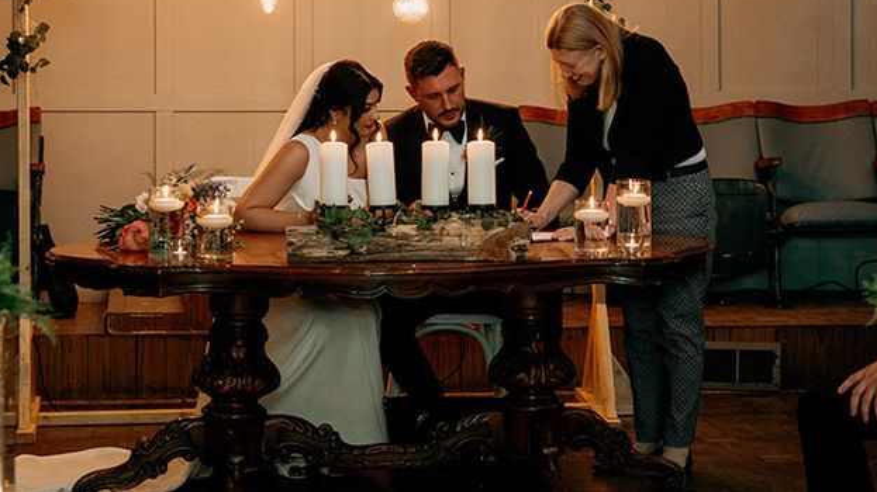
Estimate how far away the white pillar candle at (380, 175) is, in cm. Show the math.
Edge pixels: (378, 132), (382, 207)
Physical size ≈ 22.9 cm
Size in the image = √((382 - 378)² + (207 - 132)²) = 75 px
Focal length ≈ 1650 px
Distance = focal length × physical size / size in the image = 1650 × 22.9 / 75 = 503.8 cm
